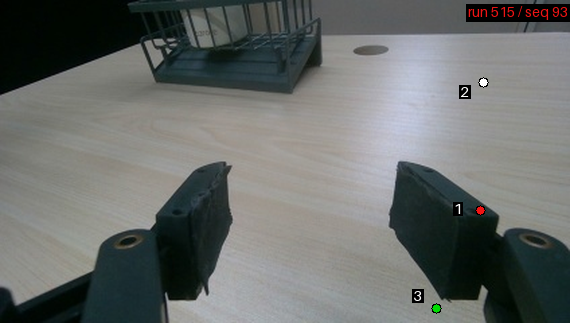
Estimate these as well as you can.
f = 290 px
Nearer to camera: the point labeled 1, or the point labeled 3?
That's the point labeled 1.

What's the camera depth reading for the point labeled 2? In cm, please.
Its depth is about 29.9 centimeters.

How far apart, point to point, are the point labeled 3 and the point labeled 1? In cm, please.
Straight line: 8.4 centimeters.

